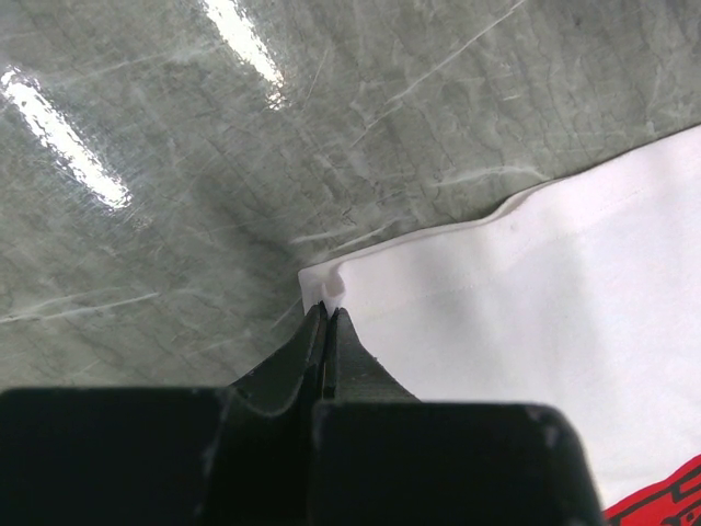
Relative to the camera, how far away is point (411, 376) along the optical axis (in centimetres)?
19.1

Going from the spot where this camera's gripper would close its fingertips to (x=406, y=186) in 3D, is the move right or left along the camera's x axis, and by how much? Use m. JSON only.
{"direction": "right", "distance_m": 0.027}

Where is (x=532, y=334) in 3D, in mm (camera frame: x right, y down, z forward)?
(87, 33, 202)

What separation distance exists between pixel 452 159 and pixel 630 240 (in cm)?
10.3

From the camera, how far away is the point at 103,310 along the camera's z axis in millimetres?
143

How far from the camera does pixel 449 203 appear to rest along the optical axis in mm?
165

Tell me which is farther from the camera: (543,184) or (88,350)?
(543,184)

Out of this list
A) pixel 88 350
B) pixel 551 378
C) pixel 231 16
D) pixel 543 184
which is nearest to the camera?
pixel 231 16

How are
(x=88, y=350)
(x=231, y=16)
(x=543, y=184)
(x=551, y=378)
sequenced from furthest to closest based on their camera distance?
(x=551, y=378) > (x=543, y=184) > (x=88, y=350) > (x=231, y=16)

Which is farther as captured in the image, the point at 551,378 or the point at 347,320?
the point at 551,378

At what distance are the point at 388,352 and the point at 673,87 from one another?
6.34 inches

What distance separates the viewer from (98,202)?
0.430 feet

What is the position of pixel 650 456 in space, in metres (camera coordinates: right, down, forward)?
(0.186, 0.118, 0.262)

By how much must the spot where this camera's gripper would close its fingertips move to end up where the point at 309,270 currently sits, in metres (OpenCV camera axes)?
(-0.009, -0.016, 0.009)

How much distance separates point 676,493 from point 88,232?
371 mm

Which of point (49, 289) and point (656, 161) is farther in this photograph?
point (656, 161)

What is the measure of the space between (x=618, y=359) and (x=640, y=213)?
8.1 centimetres

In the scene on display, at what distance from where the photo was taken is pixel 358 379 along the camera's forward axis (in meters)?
0.085

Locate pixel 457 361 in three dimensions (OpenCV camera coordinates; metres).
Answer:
(0.050, 0.043, 0.196)

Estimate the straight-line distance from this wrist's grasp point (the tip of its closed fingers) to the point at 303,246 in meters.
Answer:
0.027

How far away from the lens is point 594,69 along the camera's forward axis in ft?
0.533

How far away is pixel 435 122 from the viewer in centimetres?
15.2

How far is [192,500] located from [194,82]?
0.125m

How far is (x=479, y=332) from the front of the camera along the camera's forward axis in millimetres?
193

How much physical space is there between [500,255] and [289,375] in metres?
0.124

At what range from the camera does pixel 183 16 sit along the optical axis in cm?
12.1

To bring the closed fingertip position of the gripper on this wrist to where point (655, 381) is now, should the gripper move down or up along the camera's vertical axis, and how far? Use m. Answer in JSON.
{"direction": "down", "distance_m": 0.048}
